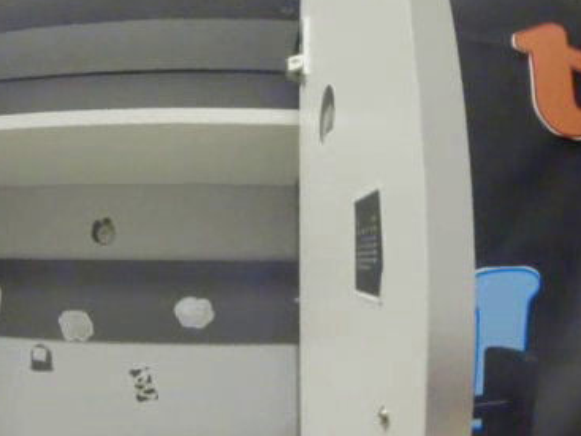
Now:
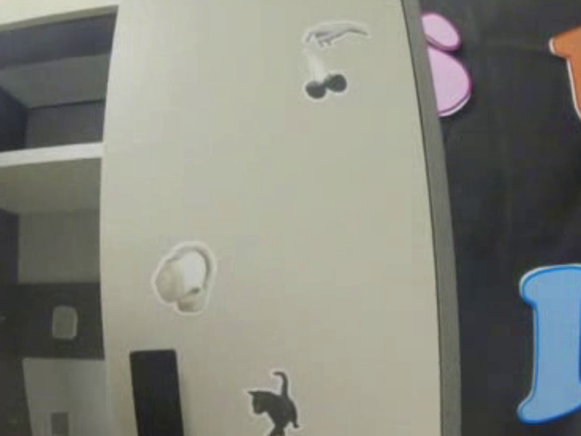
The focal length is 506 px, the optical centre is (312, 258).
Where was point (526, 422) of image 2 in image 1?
hidden
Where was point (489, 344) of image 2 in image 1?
hidden
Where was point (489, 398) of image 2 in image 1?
hidden
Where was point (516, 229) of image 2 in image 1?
hidden
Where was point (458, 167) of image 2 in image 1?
hidden
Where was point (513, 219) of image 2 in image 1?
hidden
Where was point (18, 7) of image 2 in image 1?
out of view
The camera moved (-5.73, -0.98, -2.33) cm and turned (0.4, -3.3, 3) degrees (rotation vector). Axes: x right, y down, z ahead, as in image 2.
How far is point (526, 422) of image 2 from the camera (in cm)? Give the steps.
Match in image 1: hidden, so can't triangulate
Depth by eye ≈ 82.3 cm
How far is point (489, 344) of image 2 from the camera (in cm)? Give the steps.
Match in image 1: hidden, so can't triangulate
Depth by eye ≈ 80.9 cm
